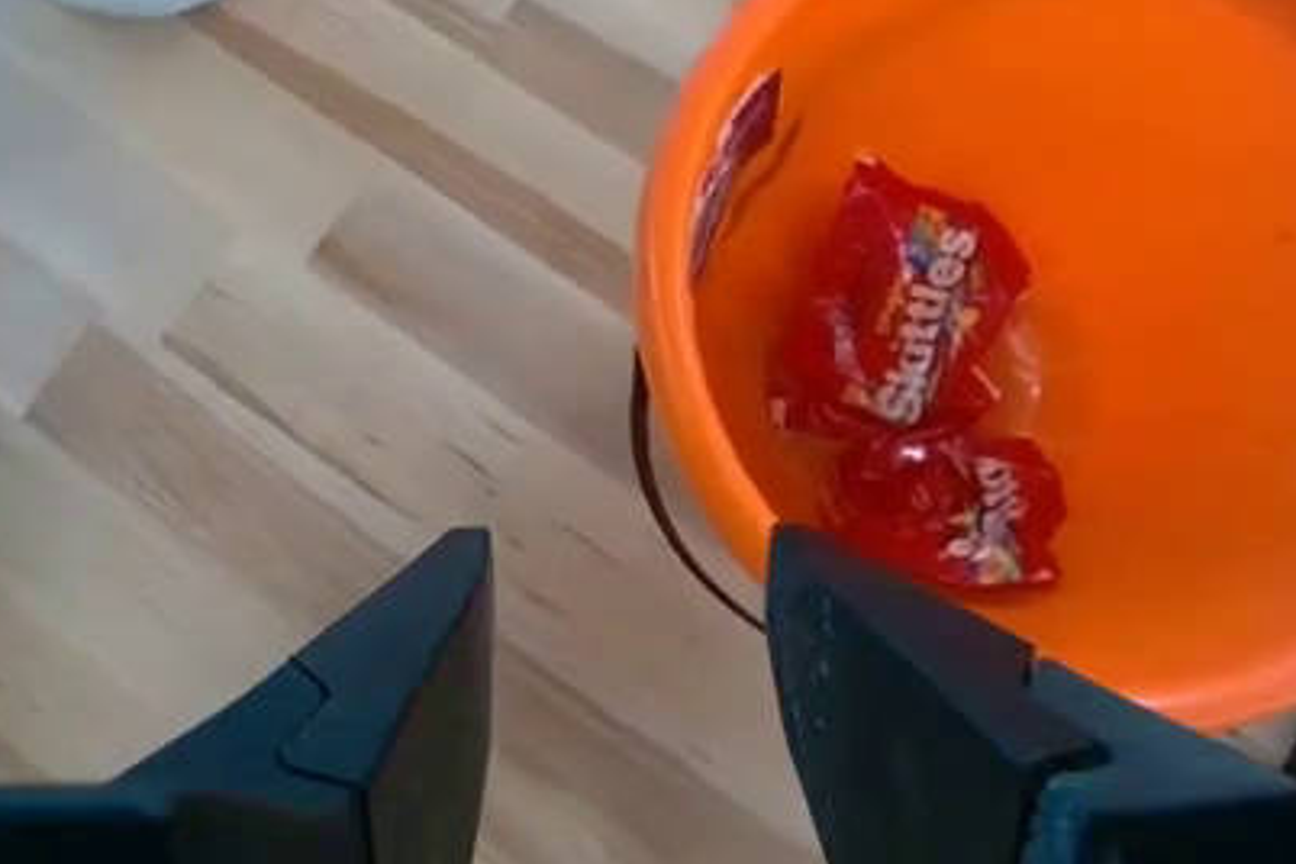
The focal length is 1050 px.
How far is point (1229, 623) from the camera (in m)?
0.201
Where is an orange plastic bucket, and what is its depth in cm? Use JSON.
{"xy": [1094, 37], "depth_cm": 23.3}
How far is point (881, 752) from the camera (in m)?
0.078
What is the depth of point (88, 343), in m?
0.329
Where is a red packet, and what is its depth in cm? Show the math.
Position in the image: (894, 327)
Opposite edges: (859, 433), (959, 202)
Apparent span = sqrt((959 - 859)^2 + (433 - 202)^2) = 252 px
Actual span ≈ 7.2 cm
Depth = focal length * actual span / apparent span = 1050 * 7.2 / 252 = 30.0 cm
